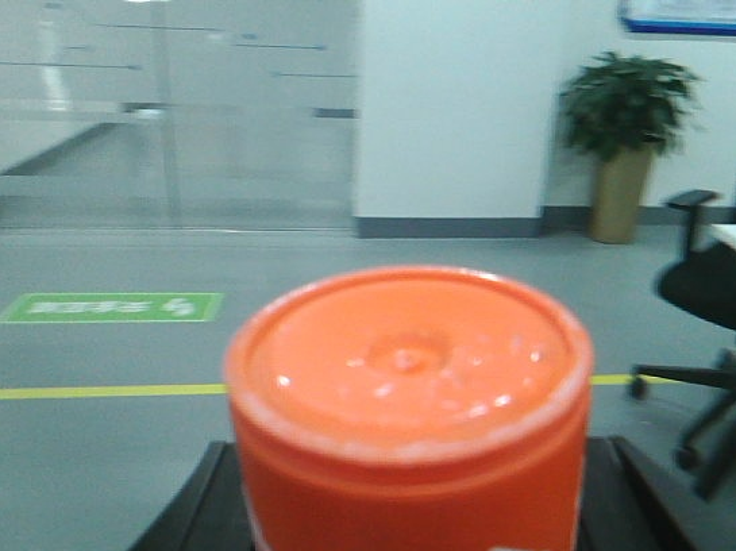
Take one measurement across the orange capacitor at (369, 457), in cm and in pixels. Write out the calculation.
Real size ≈ 3.9 cm
Endpoints: (239, 457), (584, 457)
Size in pixels = 584 - 239 = 345 px
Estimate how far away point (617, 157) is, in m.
3.12
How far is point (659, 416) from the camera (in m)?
1.98
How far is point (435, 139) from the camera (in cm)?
316.1
